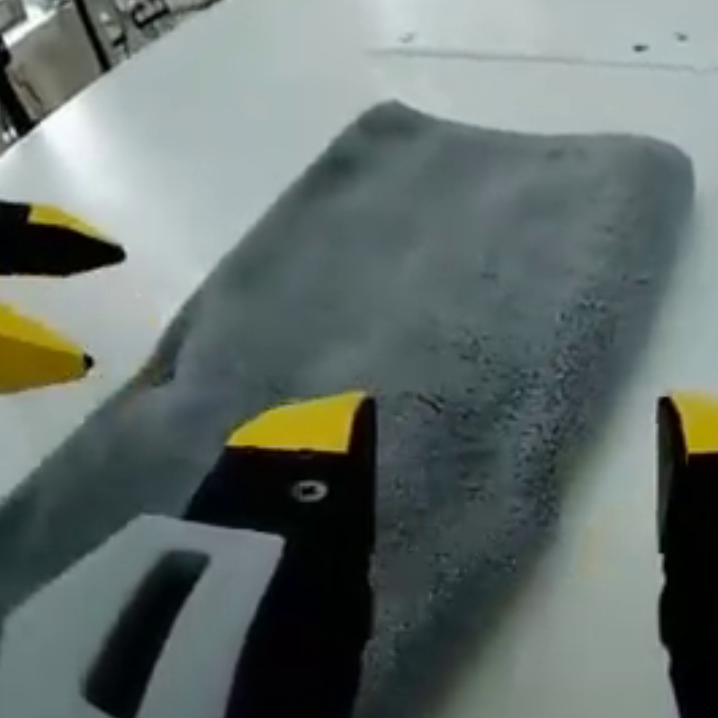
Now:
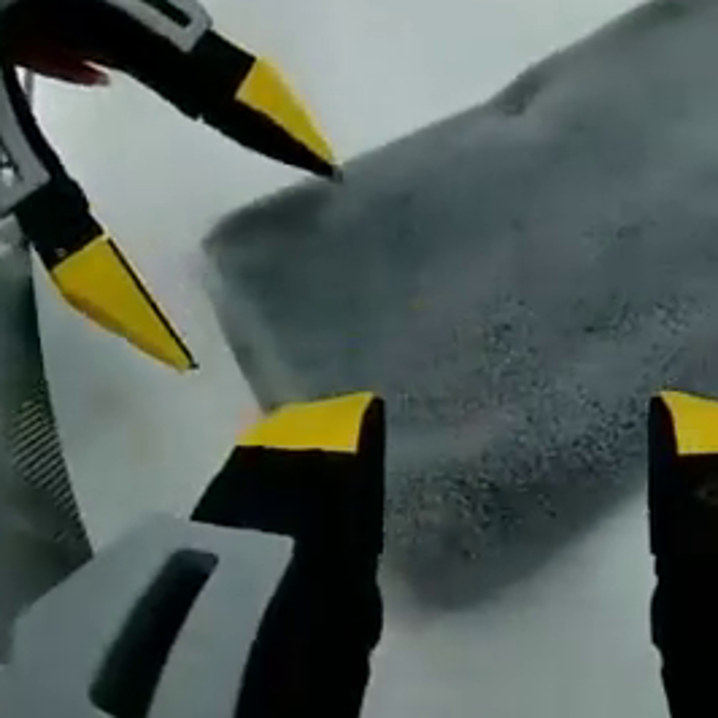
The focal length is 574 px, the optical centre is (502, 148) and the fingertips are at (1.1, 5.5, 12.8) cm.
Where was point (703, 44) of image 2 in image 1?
[377, 202]
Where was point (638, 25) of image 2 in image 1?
[304, 198]
